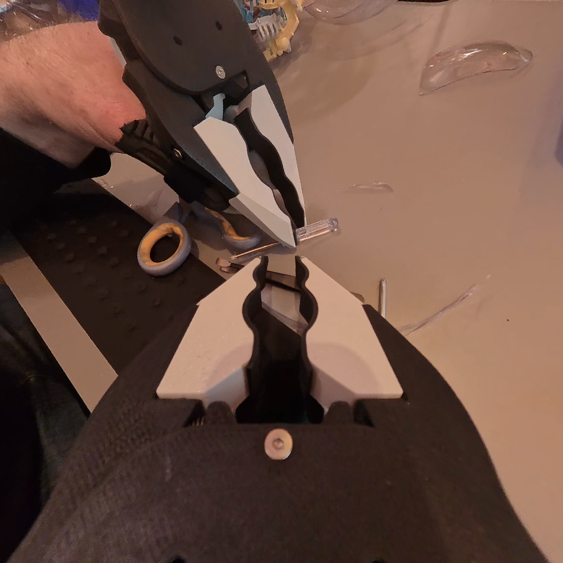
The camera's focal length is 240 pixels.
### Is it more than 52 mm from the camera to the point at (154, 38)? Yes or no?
yes

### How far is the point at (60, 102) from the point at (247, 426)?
204 mm

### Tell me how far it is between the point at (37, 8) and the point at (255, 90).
672 mm

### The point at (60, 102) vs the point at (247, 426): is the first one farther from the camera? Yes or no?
yes

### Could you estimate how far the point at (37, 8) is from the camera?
451 mm

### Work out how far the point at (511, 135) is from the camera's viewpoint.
197 mm

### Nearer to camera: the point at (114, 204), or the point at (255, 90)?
the point at (255, 90)

